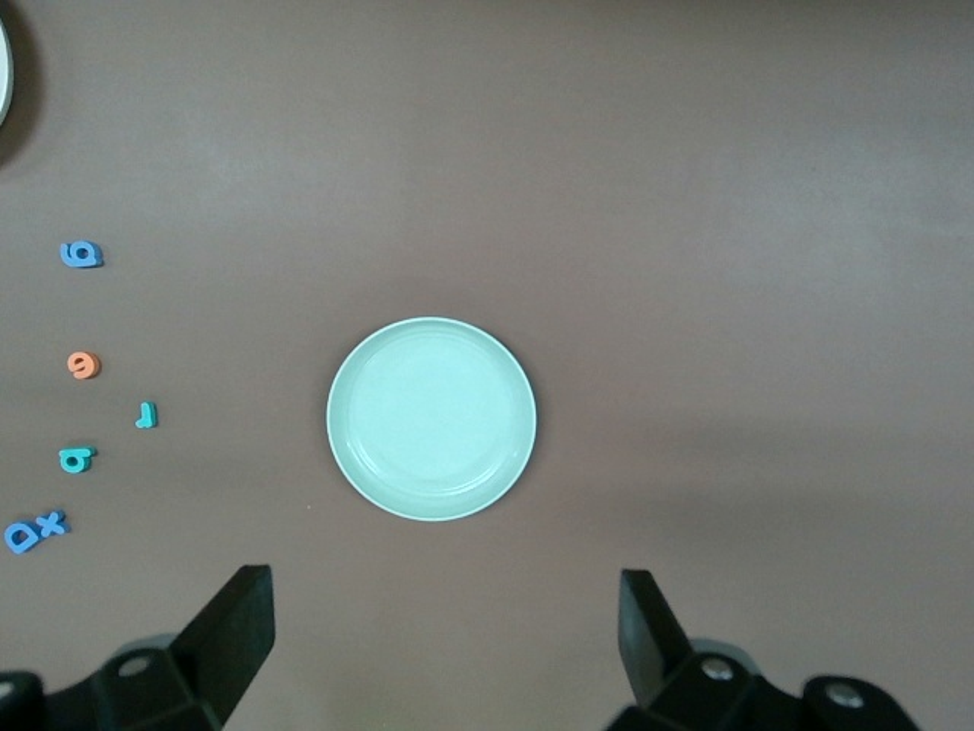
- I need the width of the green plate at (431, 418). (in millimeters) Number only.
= 198
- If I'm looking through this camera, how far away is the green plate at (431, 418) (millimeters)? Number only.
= 580
